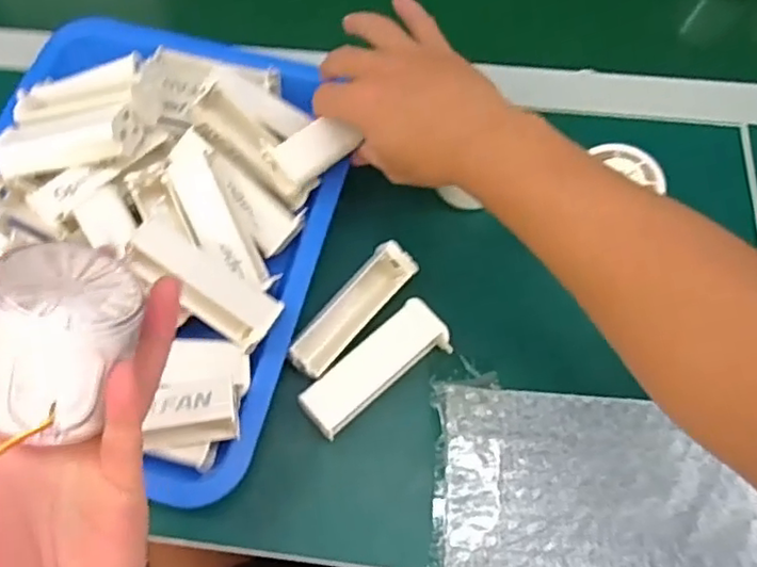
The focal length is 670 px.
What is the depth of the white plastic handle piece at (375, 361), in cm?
43.9
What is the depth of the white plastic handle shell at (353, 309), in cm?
44.3
